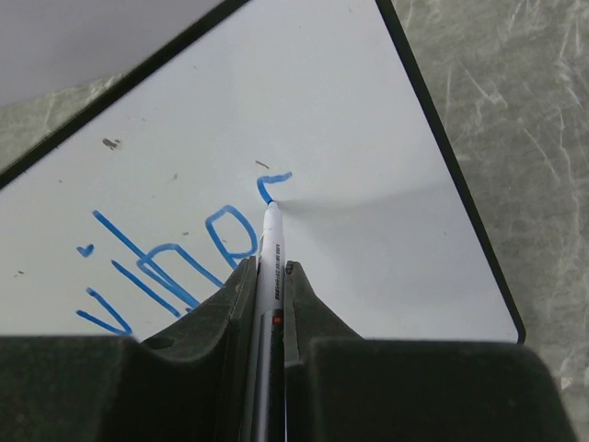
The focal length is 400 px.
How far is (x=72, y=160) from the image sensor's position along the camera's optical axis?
0.154m

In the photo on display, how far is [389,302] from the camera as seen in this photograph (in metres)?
0.244

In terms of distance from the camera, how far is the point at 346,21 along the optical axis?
0.147 metres

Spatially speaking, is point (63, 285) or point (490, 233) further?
point (490, 233)

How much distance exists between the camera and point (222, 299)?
0.333 feet

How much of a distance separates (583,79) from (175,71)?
0.367 metres

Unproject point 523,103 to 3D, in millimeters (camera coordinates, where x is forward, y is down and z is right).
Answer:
(360, -106, 206)

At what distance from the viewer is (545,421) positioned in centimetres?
3.1

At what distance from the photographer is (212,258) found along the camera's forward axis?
0.189 meters

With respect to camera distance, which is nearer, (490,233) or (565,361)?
(565,361)

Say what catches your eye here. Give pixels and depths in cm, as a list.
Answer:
- whiteboard (351, 111): 16.5 cm
- white marker (271, 242): 15.0 cm
- lettering (156, 266): 18.6 cm

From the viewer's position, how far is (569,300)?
310 millimetres

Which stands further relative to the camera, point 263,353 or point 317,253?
point 317,253

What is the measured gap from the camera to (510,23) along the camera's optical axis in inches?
15.12

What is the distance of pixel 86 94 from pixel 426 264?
51.9cm

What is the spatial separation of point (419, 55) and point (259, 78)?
311 millimetres

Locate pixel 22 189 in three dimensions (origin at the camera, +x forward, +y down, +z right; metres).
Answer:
(0.155, -0.013, -0.108)

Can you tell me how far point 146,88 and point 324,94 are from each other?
0.068m
